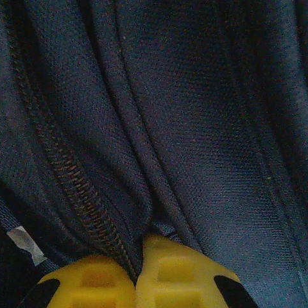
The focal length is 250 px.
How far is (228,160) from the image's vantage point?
8.4 cm

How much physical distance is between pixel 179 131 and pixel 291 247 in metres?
0.065

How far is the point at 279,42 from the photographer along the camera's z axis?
69 mm

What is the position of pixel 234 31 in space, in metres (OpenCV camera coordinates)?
(0.022, -0.033, 0.071)

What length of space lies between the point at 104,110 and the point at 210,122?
0.106 ft

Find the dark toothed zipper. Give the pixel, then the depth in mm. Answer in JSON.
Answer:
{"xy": [59, 167], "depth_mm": 69}

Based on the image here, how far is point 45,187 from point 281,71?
74 mm

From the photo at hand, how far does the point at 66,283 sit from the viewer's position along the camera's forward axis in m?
0.061

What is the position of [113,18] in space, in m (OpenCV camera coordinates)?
(-0.010, -0.035, 0.063)

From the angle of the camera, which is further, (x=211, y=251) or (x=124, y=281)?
(x=211, y=251)

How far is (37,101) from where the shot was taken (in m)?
0.065

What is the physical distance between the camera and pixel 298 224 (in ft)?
0.314

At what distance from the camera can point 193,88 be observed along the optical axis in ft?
0.242

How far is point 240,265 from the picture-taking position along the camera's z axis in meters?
0.100

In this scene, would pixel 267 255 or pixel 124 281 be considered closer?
pixel 124 281

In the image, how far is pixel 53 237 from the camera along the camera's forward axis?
0.082 metres

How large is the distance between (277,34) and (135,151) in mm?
49
